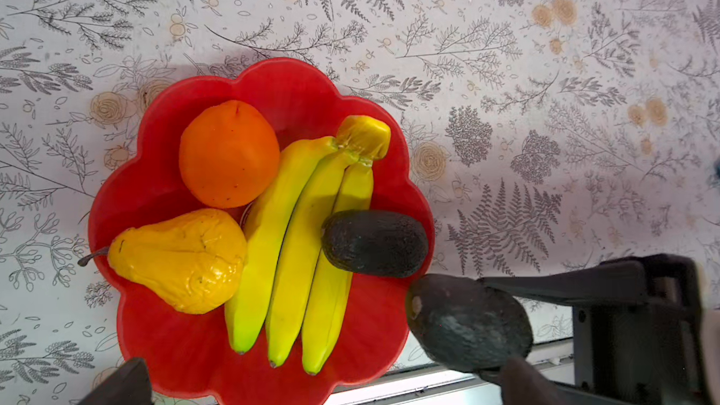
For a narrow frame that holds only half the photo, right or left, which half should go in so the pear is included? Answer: Left
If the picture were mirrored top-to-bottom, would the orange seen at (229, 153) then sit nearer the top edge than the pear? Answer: No
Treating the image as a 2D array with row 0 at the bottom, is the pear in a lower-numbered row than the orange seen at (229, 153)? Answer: Yes
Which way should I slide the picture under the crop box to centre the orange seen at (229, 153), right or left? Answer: Right
